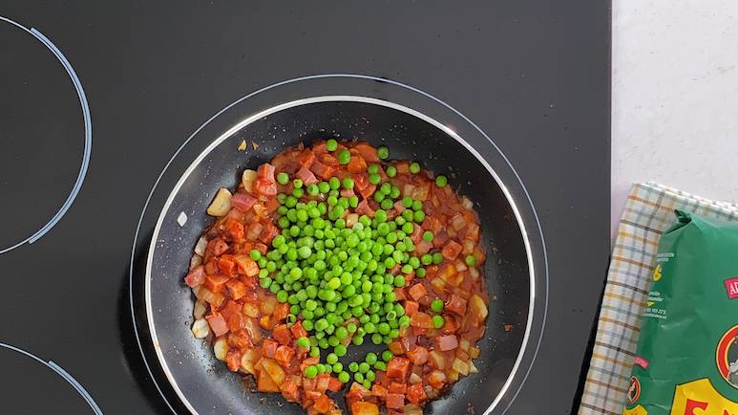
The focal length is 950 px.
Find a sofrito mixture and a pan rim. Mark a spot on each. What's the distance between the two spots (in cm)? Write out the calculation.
Sofrito mixture: at (343, 283), depth ≈ 60.4 cm
Pan rim: at (497, 185), depth ≈ 58.6 cm
Difference across the image ≈ 11.3 cm
Depth difference = 60.4 − 58.6 = 1.8 cm
Straight-line distance = √(difference across the image² + depth difference²) = √(11.3² + 1.8²) = 11.4 cm
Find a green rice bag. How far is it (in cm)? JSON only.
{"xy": [723, 369], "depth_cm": 54.5}
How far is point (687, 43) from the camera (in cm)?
61.7
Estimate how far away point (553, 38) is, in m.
0.602
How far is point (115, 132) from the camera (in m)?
0.596
